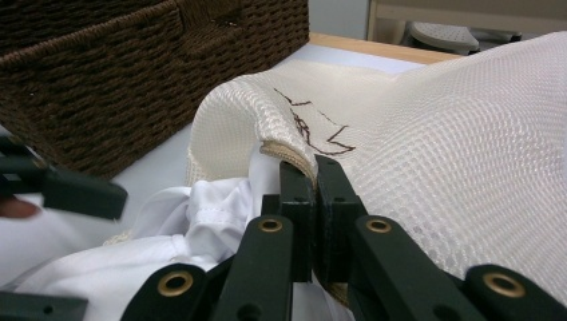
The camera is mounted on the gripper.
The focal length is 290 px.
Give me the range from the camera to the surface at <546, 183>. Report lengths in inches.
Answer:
5.5 inches
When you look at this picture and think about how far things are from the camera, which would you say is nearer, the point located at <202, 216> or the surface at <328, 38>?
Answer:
the point located at <202, 216>
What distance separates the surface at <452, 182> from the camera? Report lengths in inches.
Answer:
4.6 inches
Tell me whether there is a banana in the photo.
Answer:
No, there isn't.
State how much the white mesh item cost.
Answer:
The photo can't tell me what the white mesh item cost.
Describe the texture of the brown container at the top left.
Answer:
It has a woven, wicker-like texture.
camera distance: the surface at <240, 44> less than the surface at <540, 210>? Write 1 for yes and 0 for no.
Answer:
0
